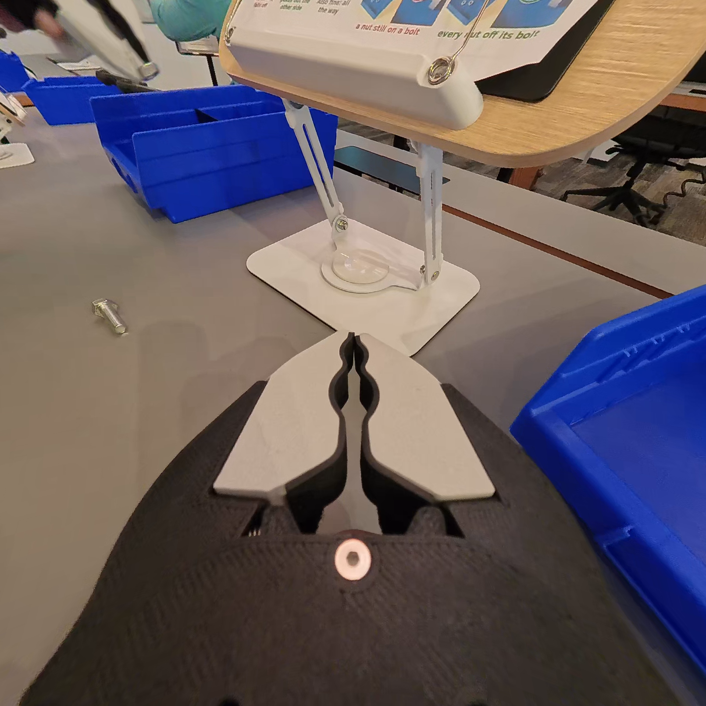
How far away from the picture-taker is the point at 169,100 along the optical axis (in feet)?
1.505

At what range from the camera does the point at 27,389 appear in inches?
8.76

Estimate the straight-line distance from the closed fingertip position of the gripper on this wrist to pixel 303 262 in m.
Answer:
0.222

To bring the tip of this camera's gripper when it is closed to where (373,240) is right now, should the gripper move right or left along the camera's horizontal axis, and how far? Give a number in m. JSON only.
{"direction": "right", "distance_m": 0.025}

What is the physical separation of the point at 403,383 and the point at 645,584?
0.151 m

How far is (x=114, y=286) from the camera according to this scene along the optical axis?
30.5 cm

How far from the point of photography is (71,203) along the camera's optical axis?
42.4 centimetres

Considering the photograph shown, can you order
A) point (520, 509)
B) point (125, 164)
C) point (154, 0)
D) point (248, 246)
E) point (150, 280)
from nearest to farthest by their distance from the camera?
point (520, 509), point (150, 280), point (248, 246), point (125, 164), point (154, 0)

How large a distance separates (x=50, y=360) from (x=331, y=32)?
0.319 m

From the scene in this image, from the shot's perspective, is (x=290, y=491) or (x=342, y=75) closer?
(x=290, y=491)

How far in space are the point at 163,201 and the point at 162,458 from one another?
0.329 meters

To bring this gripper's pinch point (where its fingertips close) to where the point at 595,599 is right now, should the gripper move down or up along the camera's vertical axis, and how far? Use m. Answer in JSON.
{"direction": "down", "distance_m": 0.049}

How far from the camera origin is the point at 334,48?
0.159m

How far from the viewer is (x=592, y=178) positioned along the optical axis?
108.35 inches

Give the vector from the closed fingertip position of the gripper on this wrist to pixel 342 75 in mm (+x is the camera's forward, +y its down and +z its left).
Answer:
(19, -146, 6)

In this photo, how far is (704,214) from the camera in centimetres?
231.1

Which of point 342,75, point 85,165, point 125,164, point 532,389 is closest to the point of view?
point 342,75

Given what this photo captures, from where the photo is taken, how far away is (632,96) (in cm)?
11.0

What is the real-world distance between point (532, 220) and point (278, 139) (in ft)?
1.232

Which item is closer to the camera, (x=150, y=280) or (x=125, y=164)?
(x=150, y=280)

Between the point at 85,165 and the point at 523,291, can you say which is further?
the point at 85,165

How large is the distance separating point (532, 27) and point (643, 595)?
0.838ft

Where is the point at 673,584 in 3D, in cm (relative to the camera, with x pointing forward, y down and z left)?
(12.0, 9.4, -13.0)

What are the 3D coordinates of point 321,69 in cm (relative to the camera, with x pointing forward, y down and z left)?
(17.0, -16.3, 1.8)

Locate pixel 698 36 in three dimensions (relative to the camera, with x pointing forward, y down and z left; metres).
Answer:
(0.103, -0.109, -0.120)

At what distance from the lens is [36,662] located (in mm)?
132

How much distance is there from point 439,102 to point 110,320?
0.297 m
